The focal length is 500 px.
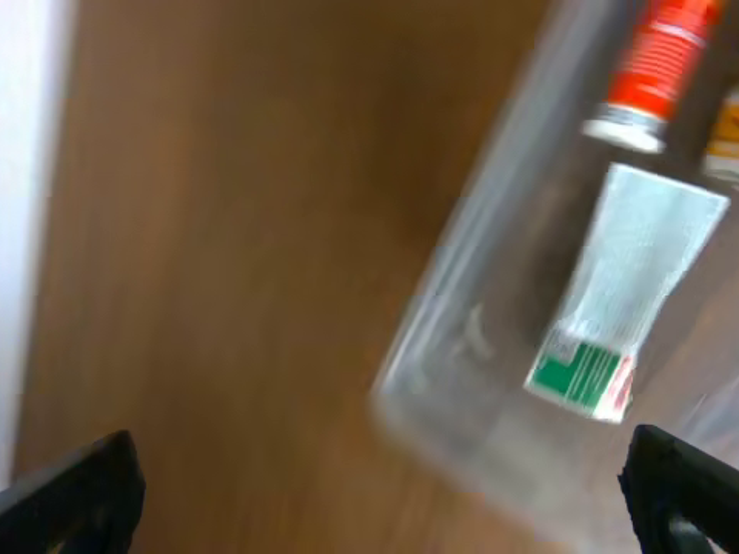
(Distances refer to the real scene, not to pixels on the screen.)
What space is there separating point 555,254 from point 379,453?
180 millimetres

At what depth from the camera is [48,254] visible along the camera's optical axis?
44.4 centimetres

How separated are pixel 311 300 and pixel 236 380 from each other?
9.6cm

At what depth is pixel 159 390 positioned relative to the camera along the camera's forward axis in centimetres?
42.0

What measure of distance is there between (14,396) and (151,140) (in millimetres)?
298

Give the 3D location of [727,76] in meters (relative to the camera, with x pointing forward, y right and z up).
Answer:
(0.229, 0.171, 0.096)

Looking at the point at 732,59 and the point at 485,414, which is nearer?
the point at 732,59

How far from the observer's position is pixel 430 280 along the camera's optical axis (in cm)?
30.9

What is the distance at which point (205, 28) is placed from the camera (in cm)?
34.0

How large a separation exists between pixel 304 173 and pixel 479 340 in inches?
6.14

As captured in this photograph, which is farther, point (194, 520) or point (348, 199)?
point (194, 520)

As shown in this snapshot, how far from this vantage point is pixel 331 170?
322 mm

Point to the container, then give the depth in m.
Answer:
(467, 347), 0.306 m

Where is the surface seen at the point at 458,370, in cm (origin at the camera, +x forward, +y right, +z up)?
(31.1, 5.6, -5.8)

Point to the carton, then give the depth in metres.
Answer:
[621,293], 0.237 metres

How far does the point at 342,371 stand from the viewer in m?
0.35

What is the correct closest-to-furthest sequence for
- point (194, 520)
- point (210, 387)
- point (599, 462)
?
point (599, 462)
point (210, 387)
point (194, 520)

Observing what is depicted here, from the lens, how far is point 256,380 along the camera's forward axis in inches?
14.85

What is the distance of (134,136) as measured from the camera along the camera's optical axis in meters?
0.38
